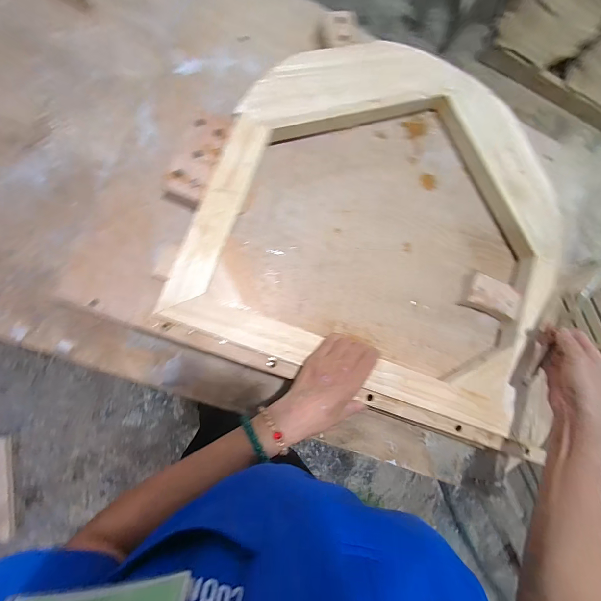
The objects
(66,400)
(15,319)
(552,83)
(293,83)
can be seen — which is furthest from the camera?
(552,83)

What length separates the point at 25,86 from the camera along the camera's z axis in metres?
0.43

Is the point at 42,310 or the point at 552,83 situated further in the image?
the point at 552,83

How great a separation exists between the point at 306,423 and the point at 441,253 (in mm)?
327

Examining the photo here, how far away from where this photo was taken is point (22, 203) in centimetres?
41.8

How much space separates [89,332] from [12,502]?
3.395 feet

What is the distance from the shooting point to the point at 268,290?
1.445 feet

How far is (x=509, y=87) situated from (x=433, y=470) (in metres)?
1.80

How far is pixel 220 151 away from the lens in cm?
41.4

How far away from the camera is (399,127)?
50.9cm

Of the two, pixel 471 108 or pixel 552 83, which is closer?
pixel 471 108

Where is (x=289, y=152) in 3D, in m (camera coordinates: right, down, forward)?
(-0.014, -0.205, 0.462)

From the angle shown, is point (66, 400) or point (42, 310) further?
point (66, 400)

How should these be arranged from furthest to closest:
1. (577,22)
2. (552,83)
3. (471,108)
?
(552,83) → (577,22) → (471,108)

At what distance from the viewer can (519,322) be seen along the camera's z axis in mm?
468

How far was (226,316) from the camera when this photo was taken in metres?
0.39

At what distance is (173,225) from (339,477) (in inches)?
43.85

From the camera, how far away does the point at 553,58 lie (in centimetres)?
139.7

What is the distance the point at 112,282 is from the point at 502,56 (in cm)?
187.5

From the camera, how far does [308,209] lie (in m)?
0.47

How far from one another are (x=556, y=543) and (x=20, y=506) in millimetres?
1370

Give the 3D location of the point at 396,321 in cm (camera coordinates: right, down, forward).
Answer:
(14.3, 3.2, 47.7)

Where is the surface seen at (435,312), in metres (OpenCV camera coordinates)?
(0.203, 0.018, 0.483)
